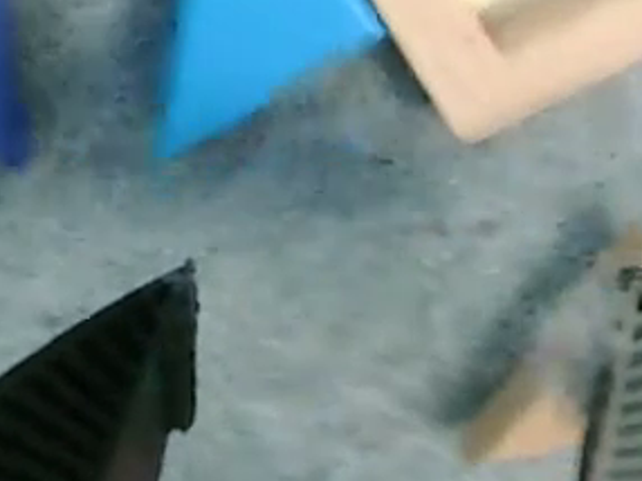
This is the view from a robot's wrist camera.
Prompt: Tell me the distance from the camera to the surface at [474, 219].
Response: 149 millimetres

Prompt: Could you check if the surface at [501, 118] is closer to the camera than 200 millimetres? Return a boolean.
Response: True

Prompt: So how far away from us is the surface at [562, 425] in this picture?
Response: 166 millimetres

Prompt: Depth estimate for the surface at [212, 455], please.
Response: 175 millimetres

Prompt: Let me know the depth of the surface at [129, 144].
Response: 138 millimetres

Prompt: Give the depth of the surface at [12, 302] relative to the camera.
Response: 154 millimetres

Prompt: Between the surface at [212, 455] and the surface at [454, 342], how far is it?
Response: 46 millimetres

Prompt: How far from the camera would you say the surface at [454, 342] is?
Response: 162 millimetres

